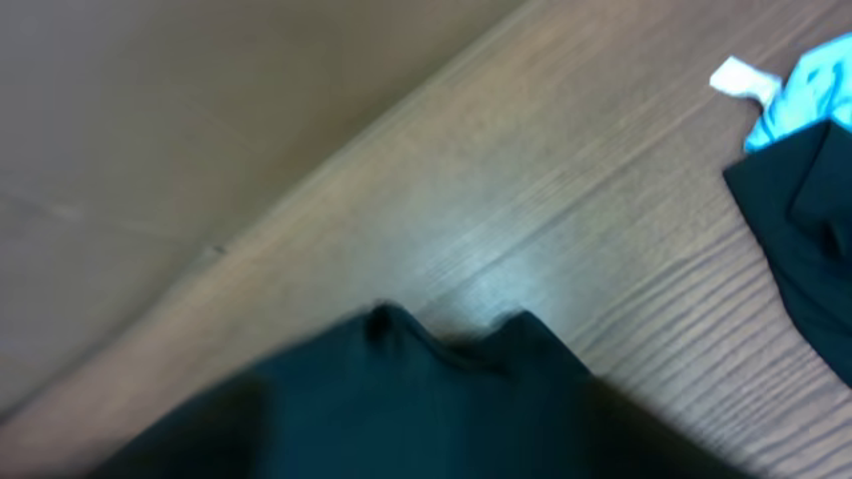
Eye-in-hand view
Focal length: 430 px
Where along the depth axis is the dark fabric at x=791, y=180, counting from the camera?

12.1 inches

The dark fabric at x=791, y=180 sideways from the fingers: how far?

Right 10.4 inches

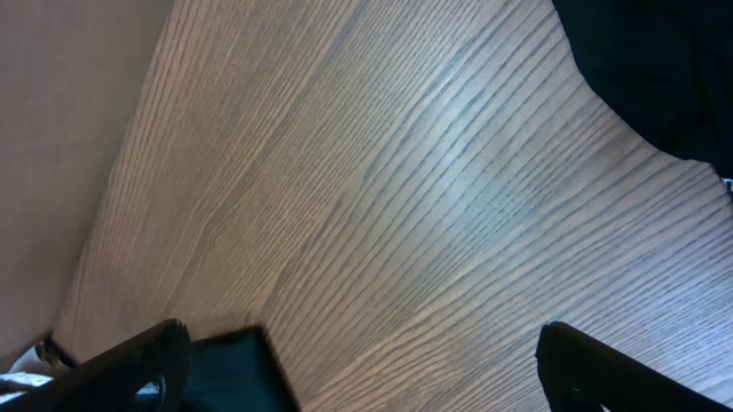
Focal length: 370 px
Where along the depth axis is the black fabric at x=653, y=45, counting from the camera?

8.5 inches

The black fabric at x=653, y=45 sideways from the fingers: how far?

Right 6.7 inches

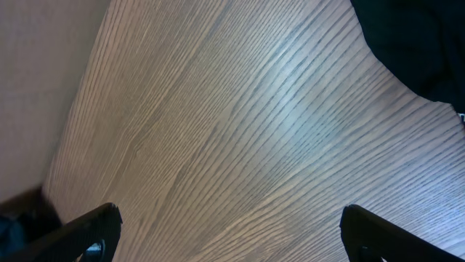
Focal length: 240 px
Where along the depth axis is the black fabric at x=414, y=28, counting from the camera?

8.5 inches

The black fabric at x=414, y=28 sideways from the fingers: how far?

Right 6.7 inches

